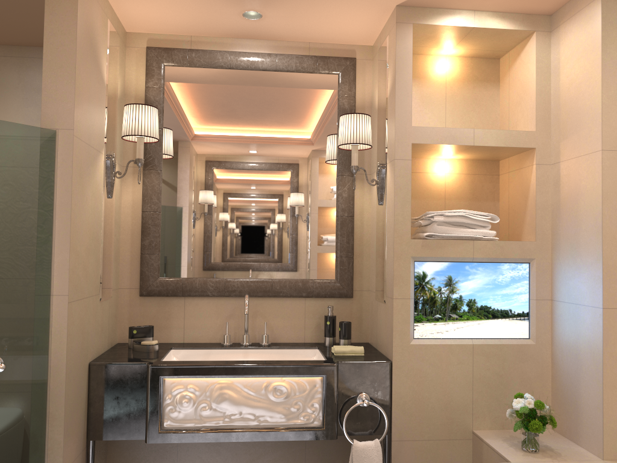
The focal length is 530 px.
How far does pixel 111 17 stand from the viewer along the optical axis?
2.55m

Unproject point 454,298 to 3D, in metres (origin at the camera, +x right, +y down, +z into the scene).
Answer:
(0.68, 0.31, 2.49)

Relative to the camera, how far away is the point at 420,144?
2495 millimetres

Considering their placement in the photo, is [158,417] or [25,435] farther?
[25,435]

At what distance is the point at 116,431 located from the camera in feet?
7.51

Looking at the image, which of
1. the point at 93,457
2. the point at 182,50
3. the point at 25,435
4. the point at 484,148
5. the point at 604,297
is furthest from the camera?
the point at 25,435

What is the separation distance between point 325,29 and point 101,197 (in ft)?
4.61

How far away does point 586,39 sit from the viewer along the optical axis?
7.50 feet

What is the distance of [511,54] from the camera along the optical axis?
2792mm

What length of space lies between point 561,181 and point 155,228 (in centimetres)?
200

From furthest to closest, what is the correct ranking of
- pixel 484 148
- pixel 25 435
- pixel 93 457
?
pixel 25 435
pixel 484 148
pixel 93 457

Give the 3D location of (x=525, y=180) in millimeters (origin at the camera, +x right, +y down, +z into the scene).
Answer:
(1066, -251, 2629)

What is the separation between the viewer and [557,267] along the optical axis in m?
2.47

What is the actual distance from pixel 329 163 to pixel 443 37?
85 centimetres

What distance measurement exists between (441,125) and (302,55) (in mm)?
846

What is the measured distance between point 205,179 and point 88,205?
0.72m

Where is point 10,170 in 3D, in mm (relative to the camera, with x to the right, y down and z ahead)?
(-2539, -516, 4553)

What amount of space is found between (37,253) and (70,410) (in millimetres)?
2300

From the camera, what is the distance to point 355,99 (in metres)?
2.93

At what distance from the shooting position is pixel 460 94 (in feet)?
9.51

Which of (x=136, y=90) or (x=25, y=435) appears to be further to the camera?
(x=25, y=435)

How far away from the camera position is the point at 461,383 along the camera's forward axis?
2457mm

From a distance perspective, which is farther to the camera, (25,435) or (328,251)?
(25,435)
